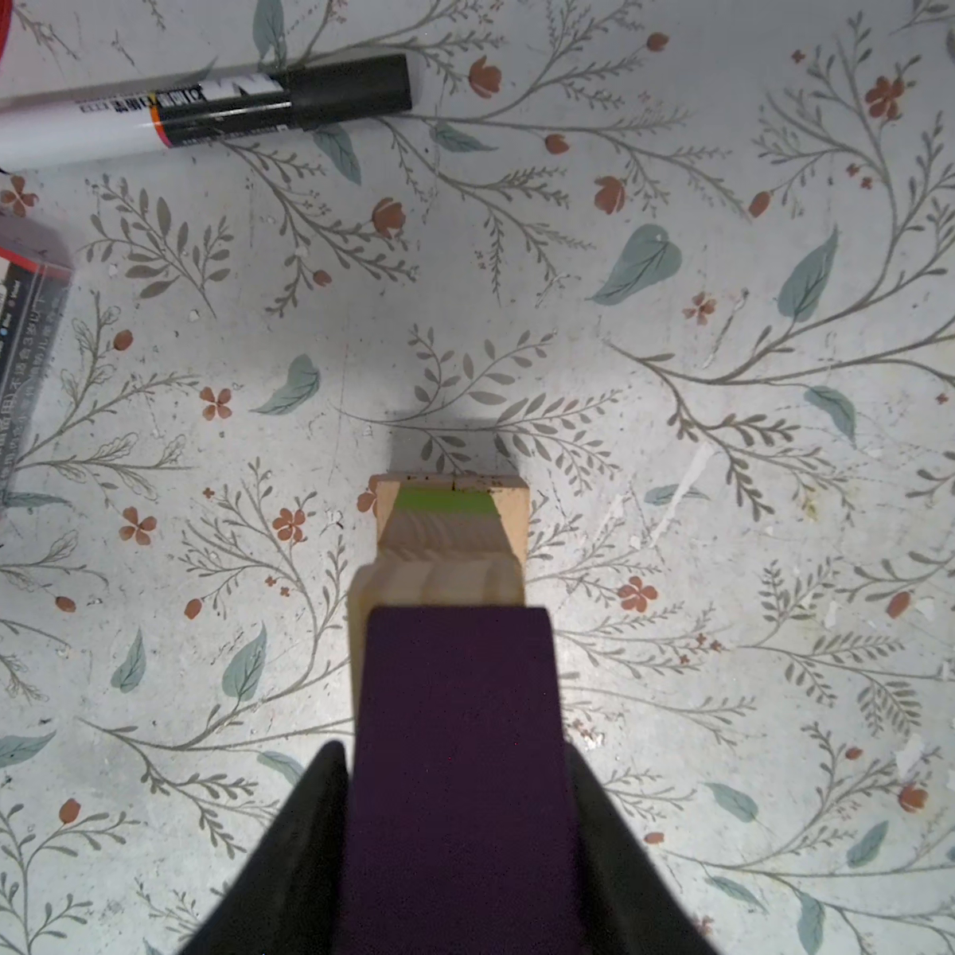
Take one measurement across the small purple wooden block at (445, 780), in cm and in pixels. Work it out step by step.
Physical size ≈ 2.8 cm
Edges: (350, 780), (569, 780)
Apparent size = 569 − 350 = 219 px
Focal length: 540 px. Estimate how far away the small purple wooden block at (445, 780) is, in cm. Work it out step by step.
Depth = focal length × physical size ÷ apparent size = 540 × 2.8 ÷ 219 = 6.9 cm
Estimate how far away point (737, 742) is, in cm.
21.8
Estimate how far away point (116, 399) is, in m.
0.198
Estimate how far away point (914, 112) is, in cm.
18.3
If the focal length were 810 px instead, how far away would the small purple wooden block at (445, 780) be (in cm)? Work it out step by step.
Depth = focal length × physical size ÷ apparent size = 810 × 2.8 ÷ 219 = 10.4 cm
